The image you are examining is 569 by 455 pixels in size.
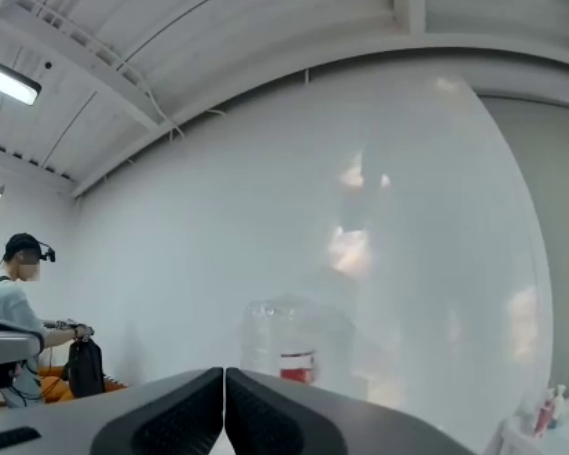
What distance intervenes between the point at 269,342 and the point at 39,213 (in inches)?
109.72

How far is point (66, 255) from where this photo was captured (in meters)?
1.545

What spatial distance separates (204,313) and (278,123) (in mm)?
1120

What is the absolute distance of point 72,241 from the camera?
1647mm

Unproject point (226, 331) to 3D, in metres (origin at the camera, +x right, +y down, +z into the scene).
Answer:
(-0.250, 0.474, 0.843)

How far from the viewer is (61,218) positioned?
157.2 centimetres

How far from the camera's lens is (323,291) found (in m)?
0.805

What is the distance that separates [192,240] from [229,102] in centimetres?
104.6

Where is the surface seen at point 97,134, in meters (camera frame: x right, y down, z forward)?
(-1.552, -0.928, 1.336)

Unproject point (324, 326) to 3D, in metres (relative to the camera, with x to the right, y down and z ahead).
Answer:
(0.165, 0.363, 0.745)

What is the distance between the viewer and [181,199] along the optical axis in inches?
48.14

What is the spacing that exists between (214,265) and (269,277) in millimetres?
305

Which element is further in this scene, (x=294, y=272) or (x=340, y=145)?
(x=340, y=145)

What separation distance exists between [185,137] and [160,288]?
1.138 m

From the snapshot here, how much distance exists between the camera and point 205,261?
1.011 metres

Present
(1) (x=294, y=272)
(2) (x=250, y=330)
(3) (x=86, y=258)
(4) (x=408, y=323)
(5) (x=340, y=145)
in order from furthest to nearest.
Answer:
(3) (x=86, y=258)
(5) (x=340, y=145)
(1) (x=294, y=272)
(4) (x=408, y=323)
(2) (x=250, y=330)

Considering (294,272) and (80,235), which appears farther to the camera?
(80,235)

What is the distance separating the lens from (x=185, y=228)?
1.130 meters

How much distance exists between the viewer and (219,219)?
1.072 m

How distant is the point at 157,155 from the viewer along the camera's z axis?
1495 millimetres

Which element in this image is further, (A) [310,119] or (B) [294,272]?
(A) [310,119]

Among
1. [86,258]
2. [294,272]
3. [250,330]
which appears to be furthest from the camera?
[86,258]

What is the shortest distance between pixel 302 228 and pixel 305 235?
0.035 meters
